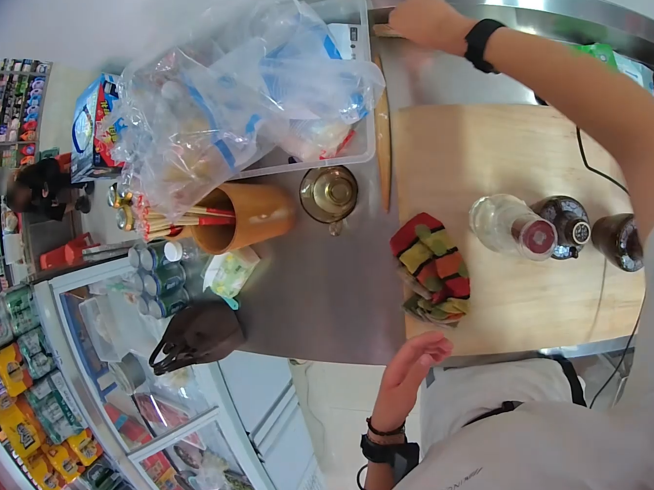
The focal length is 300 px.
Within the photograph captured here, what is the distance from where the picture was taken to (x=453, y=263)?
0.49 m

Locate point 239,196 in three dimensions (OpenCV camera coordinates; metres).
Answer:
(-0.148, -0.080, 0.485)

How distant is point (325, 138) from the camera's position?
1.528ft

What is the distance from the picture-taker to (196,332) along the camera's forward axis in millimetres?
649

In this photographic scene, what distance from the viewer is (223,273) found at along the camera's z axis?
2.119 feet

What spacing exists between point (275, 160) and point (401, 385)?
0.53m

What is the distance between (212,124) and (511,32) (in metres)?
0.46

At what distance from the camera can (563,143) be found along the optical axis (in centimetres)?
41.3

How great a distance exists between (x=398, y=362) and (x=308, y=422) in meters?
1.78

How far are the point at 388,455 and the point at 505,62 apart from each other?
1.605 feet

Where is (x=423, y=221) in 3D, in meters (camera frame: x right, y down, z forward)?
(0.169, -0.042, 0.511)

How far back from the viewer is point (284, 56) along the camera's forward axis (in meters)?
0.44

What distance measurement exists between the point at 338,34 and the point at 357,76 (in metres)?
0.11

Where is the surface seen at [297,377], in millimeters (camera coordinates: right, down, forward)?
(-208, 828, 1761)

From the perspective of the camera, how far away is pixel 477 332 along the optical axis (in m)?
0.54

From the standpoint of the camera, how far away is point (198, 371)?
3.496 feet

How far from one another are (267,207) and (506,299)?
1.600ft

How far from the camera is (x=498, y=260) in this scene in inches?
19.18
